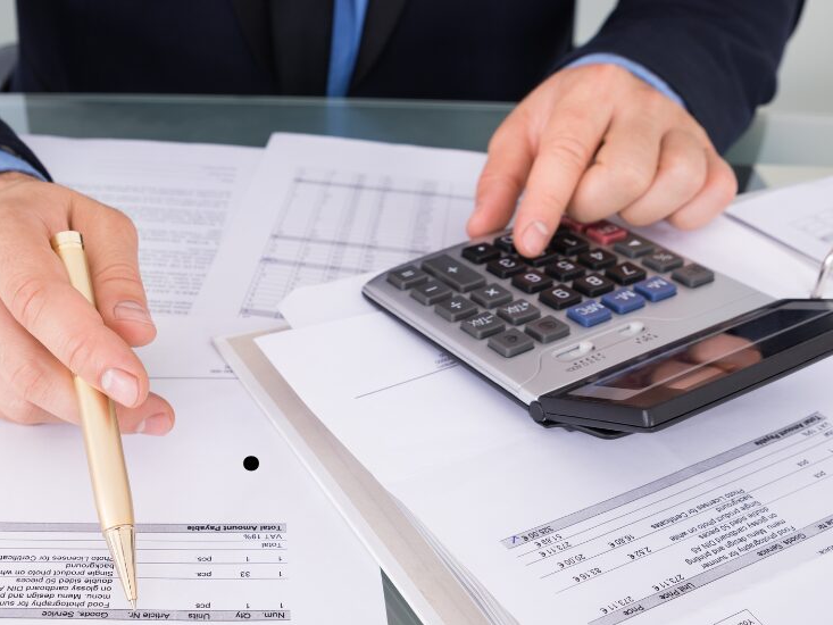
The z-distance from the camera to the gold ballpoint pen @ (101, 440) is 394 mm.
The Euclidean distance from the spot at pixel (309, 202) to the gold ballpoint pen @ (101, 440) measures 248 mm.
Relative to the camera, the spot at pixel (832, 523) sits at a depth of 384 mm.
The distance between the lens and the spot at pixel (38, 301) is 411 mm.
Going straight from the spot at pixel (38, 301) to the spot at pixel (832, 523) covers 270 mm.
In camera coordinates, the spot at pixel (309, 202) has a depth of 598 mm.
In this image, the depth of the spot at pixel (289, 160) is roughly 641 mm.
